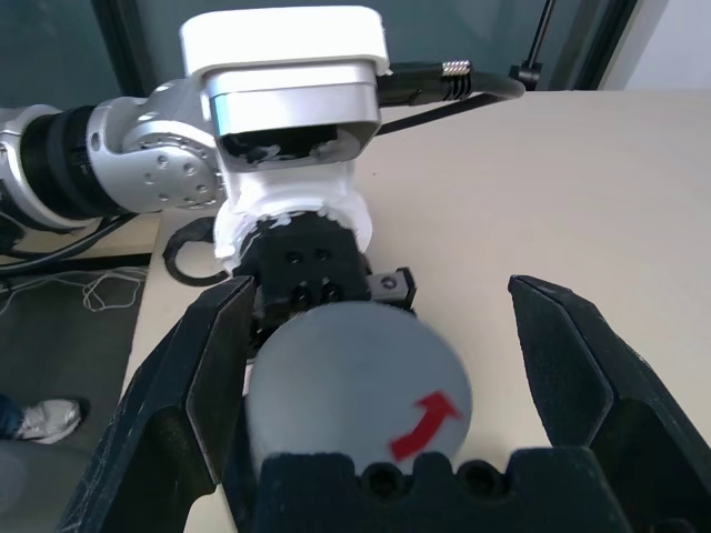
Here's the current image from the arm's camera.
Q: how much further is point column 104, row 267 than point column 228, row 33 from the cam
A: about 94.5 centimeters
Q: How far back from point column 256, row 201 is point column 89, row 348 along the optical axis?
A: about 77.9 centimeters
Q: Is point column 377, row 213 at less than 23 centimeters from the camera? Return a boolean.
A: false
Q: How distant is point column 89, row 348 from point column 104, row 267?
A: about 21.9 centimeters
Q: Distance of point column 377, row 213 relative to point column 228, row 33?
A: about 36.1 centimeters
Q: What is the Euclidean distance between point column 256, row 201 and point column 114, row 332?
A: about 95.9 centimeters
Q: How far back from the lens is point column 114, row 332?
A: about 97.1 centimeters
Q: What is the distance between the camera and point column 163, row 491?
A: about 7.3 centimeters
